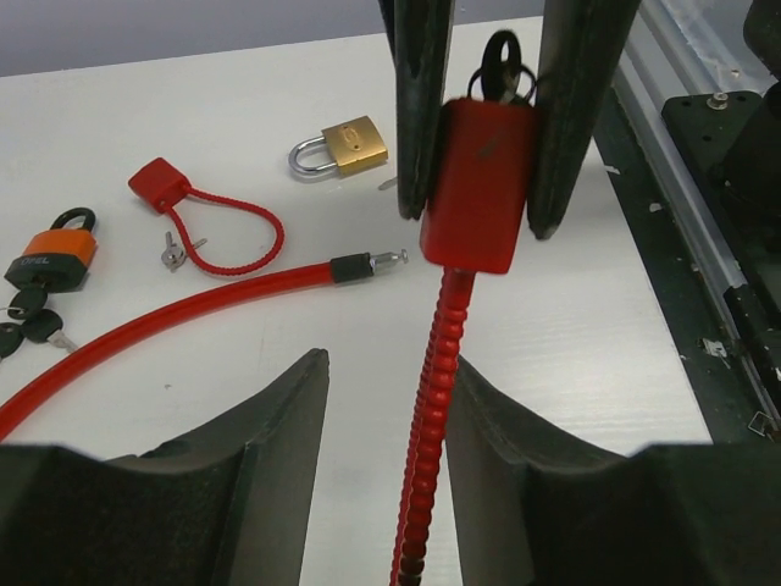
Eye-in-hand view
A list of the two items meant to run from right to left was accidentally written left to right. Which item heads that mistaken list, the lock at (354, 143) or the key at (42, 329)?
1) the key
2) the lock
1)
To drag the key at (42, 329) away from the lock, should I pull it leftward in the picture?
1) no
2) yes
2)
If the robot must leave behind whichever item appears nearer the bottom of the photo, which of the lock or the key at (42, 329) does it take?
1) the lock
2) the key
1)
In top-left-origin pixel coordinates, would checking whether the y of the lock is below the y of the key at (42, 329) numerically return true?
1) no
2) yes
2)
